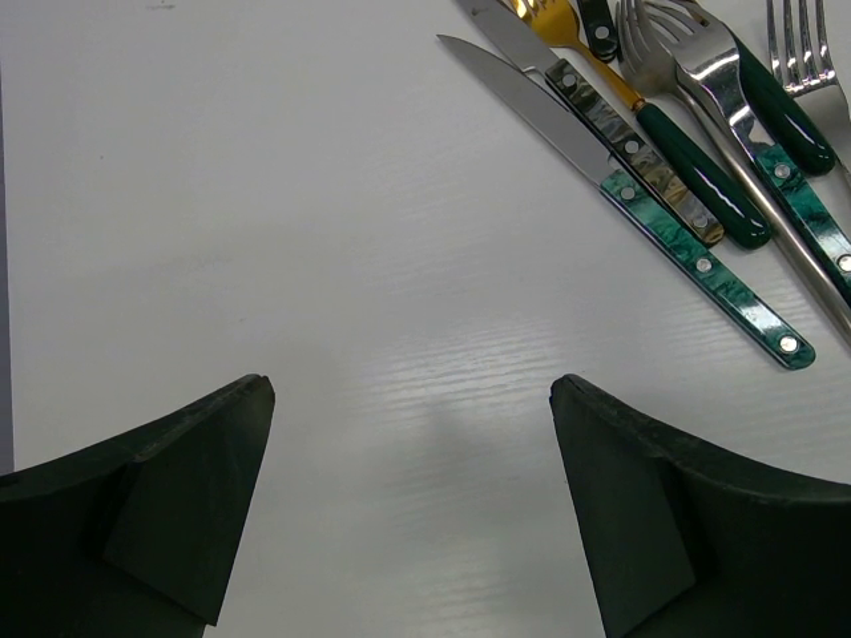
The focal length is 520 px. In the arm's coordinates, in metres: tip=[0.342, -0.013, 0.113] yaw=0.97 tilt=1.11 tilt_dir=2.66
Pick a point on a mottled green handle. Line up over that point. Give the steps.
Mottled green handle: pixel (725, 289)
Going straight down, the gripper lands at: (469, 403)
Gap right in the picture ~ 0.113 m
Gap up in the picture ~ 0.045 m
Picture right, in the arm's axes = (cos(yaw), sin(yaw)) = (cos(0.97), sin(0.97)) = (0.565, 0.825)
Picture up, in the arm's axes = (-sin(yaw), cos(yaw)) = (-0.825, 0.565)
Move = gap right * picture right + gap up * picture up = 0.113 * (0.565, 0.825) + 0.045 * (-0.825, 0.565) = (0.027, 0.119) m
Target = tip + move = (0.342, -0.013) + (0.027, 0.119) = (0.369, 0.106) m
Length of the move = sqrt(0.027**2 + 0.119**2) = 0.122 m
Lined up before moving (within 0.02 m)? 0.122 >= 0.02, so no
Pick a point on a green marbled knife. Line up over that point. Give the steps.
Green marbled knife: pixel (560, 126)
Going straight down, the gripper lands at: (469, 403)
Gap right in the picture ~ 0.050 m
Gap up in the picture ~ 0.130 m
Picture right, in the arm's axes = (cos(yaw), sin(yaw)) = (cos(0.97), sin(0.97)) = (0.565, 0.825)
Picture up, in the arm's axes = (-sin(yaw), cos(yaw)) = (-0.825, 0.565)
Move = gap right * picture right + gap up * picture up = 0.050 * (0.565, 0.825) + 0.130 * (-0.825, 0.565) = (-0.079, 0.115) m
Target = tip + move = (0.342, -0.013) + (-0.079, 0.115) = (0.263, 0.102) m
Length of the move = sqrt((-0.079)**2 + 0.115**2) = 0.140 m
Lined up before moving (within 0.02 m)? 0.140 >= 0.02, so no
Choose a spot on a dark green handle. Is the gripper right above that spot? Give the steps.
Dark green handle: pixel (705, 178)
Going straight down, the gripper lands at: (469, 403)
Gap right in the picture ~ 0.109 m
Gap up in the picture ~ 0.093 m
Picture right, in the arm's axes = (cos(yaw), sin(yaw)) = (cos(0.97), sin(0.97)) = (0.565, 0.825)
Picture up, in the arm's axes = (-sin(yaw), cos(yaw)) = (-0.825, 0.565)
Move = gap right * picture right + gap up * picture up = 0.109 * (0.565, 0.825) + 0.093 * (-0.825, 0.565) = (-0.015, 0.142) m
Target = tip + move = (0.342, -0.013) + (-0.015, 0.142) = (0.327, 0.129) m
Length of the move = sqrt((-0.015)**2 + 0.142**2) = 0.143 m
Lined up (within 0.02 m)? 0.143 >= 0.02, so no
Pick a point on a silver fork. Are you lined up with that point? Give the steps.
Silver fork: pixel (805, 72)
Going straight down, the gripper lands at: (469, 403)
Gap right in the picture ~ 0.155 m
Gap up in the picture ~ 0.138 m
Picture right, in the arm's axes = (cos(yaw), sin(yaw)) = (cos(0.97), sin(0.97)) = (0.565, 0.825)
Picture up, in the arm's axes = (-sin(yaw), cos(yaw)) = (-0.825, 0.565)
Move = gap right * picture right + gap up * picture up = 0.155 * (0.565, 0.825) + 0.138 * (-0.825, 0.565) = (-0.026, 0.206) m
Target = tip + move = (0.342, -0.013) + (-0.026, 0.206) = (0.316, 0.193) m
Length of the move = sqrt((-0.026)**2 + 0.206**2) = 0.208 m
Lined up (within 0.02 m)? 0.208 >= 0.02, so no
